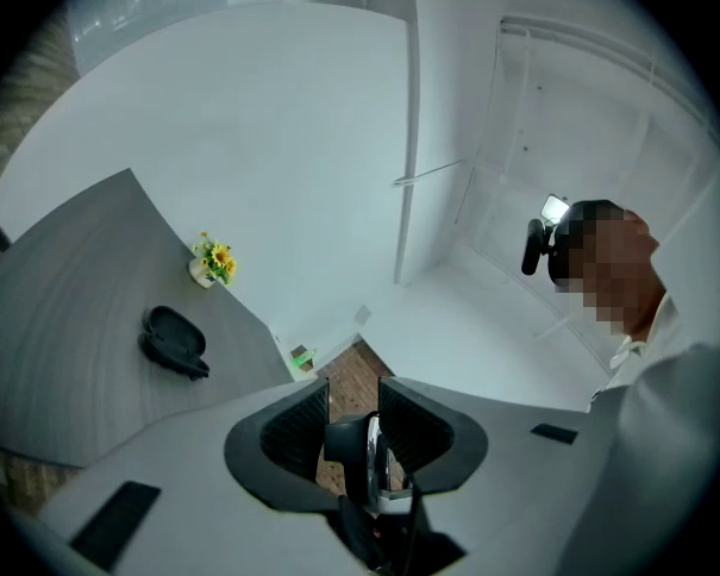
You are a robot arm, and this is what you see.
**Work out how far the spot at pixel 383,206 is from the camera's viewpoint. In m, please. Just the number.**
1.21

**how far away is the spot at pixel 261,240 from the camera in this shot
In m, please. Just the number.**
0.81

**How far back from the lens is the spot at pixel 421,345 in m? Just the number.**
1.87

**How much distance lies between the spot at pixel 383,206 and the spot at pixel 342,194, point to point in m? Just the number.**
0.38

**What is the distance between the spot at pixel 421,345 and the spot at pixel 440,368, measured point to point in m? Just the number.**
0.31

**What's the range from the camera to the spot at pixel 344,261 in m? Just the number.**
1.33

